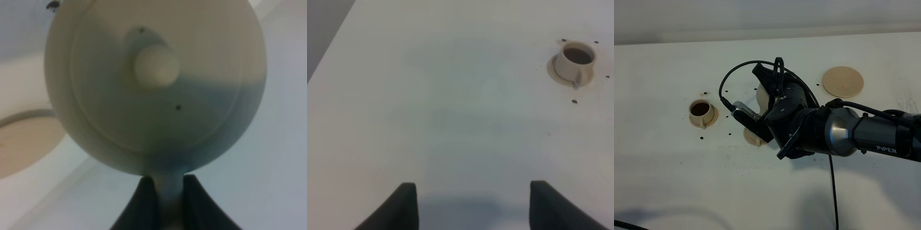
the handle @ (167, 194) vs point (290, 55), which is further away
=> Point (290, 55).
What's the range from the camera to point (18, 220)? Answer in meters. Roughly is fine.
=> Around 0.52 metres.
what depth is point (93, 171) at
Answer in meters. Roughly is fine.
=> Around 0.52 metres.
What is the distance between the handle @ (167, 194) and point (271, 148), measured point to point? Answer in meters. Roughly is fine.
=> Around 0.42 metres.
